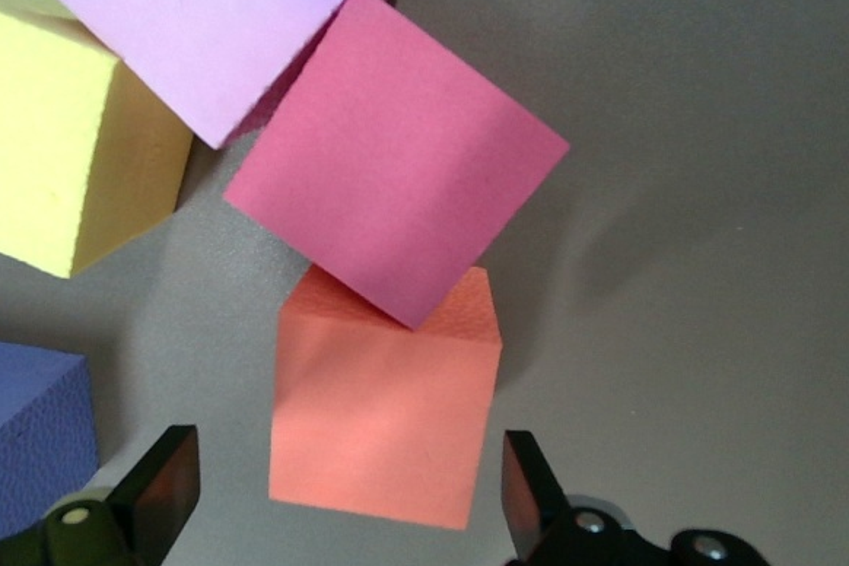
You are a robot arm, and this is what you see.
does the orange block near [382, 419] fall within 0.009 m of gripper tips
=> No.
